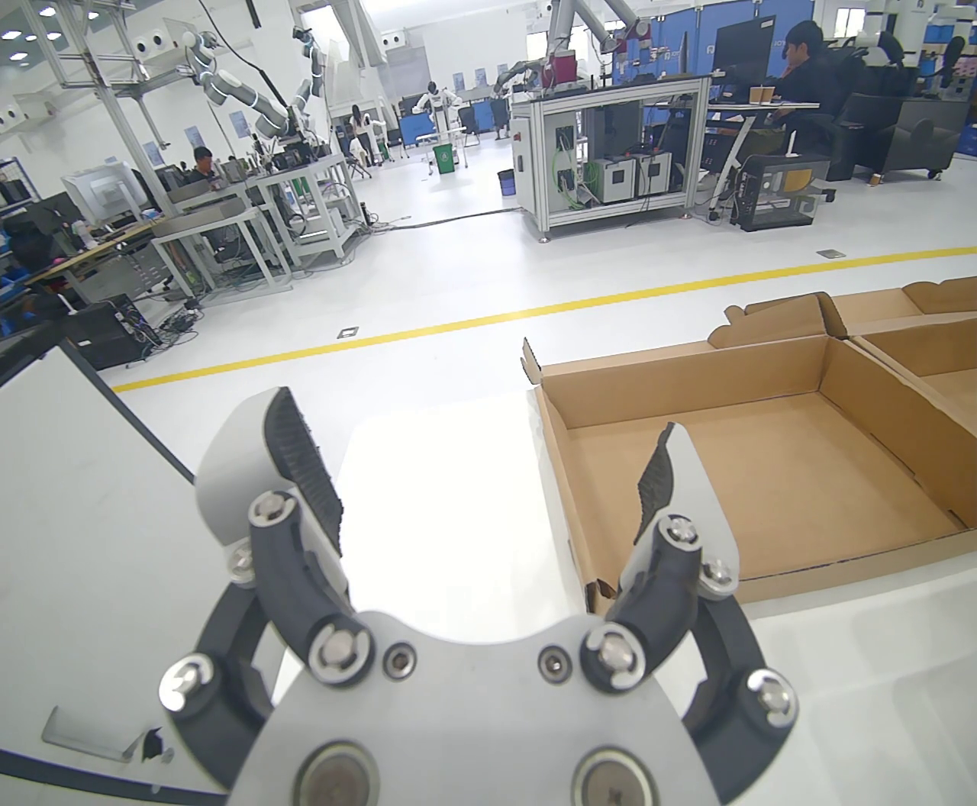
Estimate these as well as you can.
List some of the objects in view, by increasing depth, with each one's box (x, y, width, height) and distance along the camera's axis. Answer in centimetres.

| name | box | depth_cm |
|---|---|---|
| open cardboard box | [523, 327, 454, 285] | 31.7 |
| black computer monitor | [713, 15, 62, 72] | 212.0 |
| white metal workbench | [511, 76, 200, 164] | 233.7 |
| black computer tower | [732, 155, 97, 76] | 236.3 |
| black computer tower | [60, 295, 99, 74] | 242.4 |
| blue partition panel | [654, 8, 42, 67] | 247.9 |
| white metal workbench | [152, 207, 140, 100] | 336.1 |
| black computer monitor | [156, 165, 30, 27] | 341.7 |
| white metal workbench | [247, 153, 114, 114] | 374.7 |
| blue bin | [498, 169, 18, 28] | 425.0 |
| green trash bin | [433, 143, 22, 32] | 577.3 |
| blue partition panel | [400, 114, 35, 32] | 582.9 |

